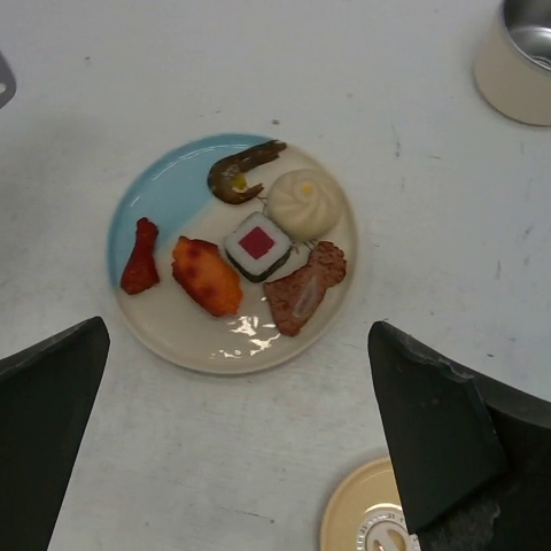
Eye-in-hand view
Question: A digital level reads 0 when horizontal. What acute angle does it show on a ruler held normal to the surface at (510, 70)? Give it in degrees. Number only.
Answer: 3

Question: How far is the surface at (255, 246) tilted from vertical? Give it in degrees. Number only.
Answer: 89

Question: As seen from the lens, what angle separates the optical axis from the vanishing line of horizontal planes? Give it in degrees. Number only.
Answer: 72

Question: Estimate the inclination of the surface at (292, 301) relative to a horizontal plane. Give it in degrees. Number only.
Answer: 4

